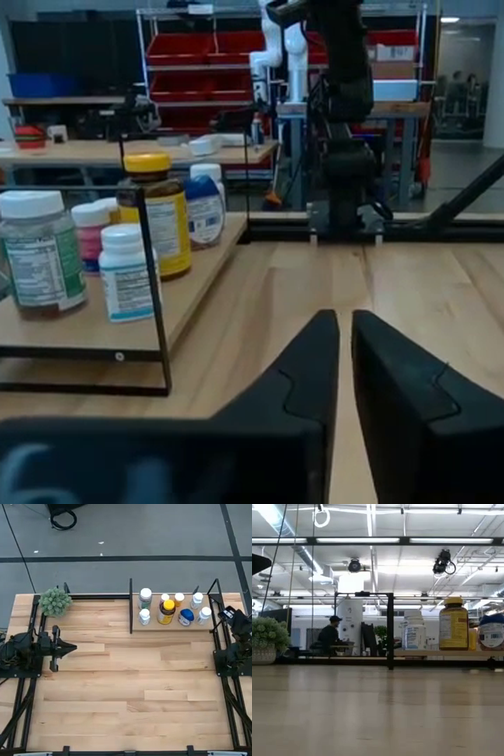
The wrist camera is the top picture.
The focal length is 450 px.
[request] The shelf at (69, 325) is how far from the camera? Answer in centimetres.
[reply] approx. 43.3 centimetres
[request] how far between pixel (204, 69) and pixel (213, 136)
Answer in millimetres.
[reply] approx. 2442 millimetres
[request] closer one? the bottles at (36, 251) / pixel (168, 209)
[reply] the bottles at (36, 251)
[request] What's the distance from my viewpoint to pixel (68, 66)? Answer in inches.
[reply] approx. 186.5 inches
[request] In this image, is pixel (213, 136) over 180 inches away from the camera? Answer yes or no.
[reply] no
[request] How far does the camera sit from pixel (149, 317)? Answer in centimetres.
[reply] approx. 43.7 centimetres
